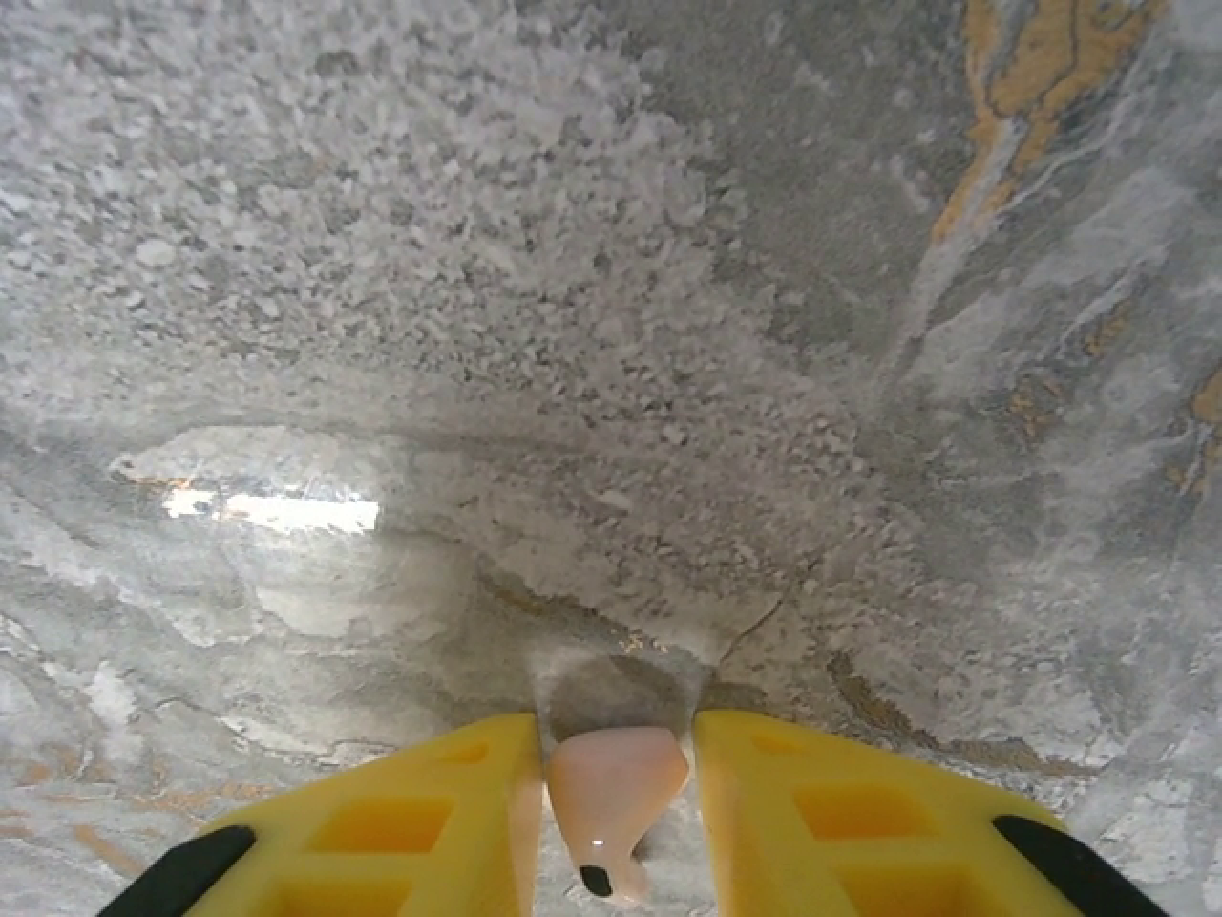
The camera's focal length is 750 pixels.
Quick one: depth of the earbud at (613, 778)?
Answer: Depth: 3.4 inches.
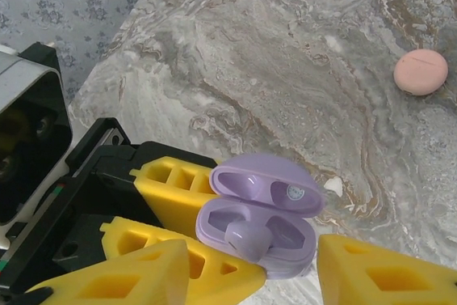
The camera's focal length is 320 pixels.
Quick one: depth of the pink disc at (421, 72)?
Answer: Depth: 12.4 inches.
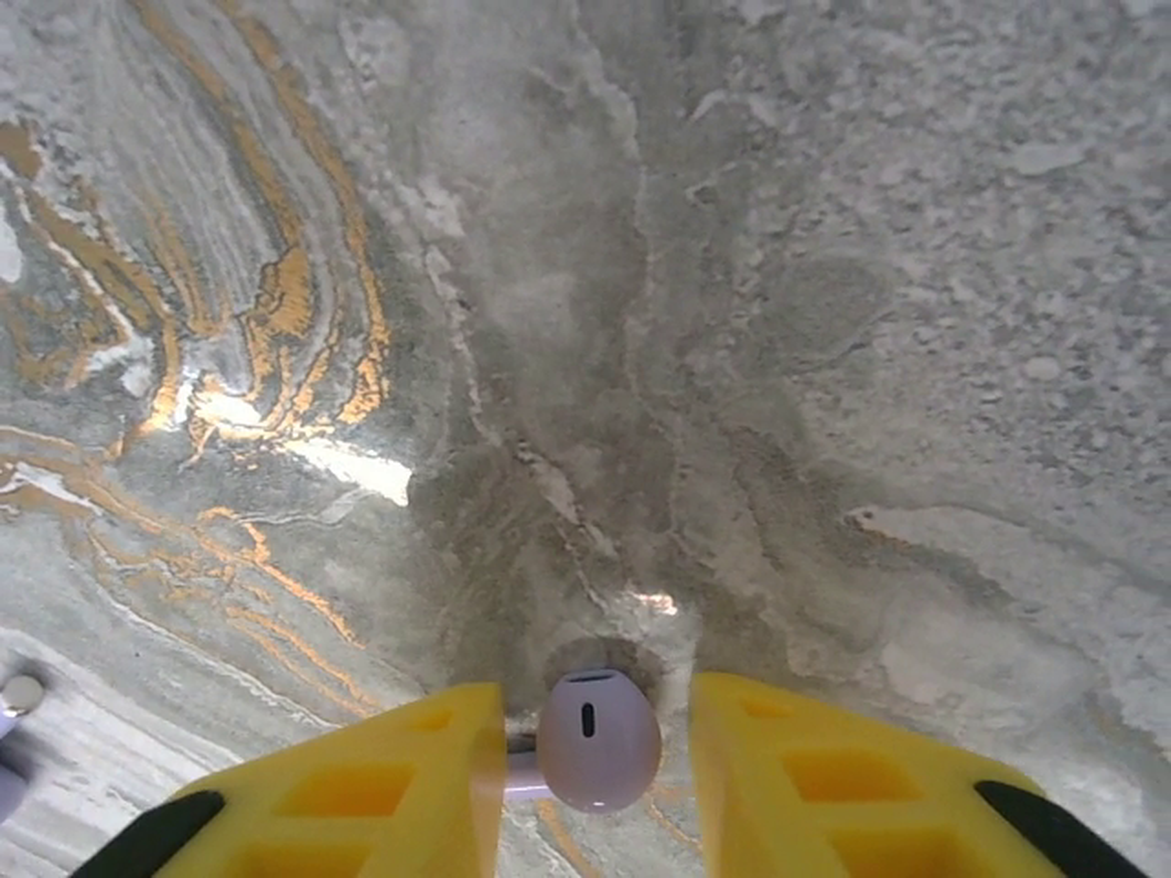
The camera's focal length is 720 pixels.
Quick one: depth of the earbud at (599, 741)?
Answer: Depth: 3.4 inches.
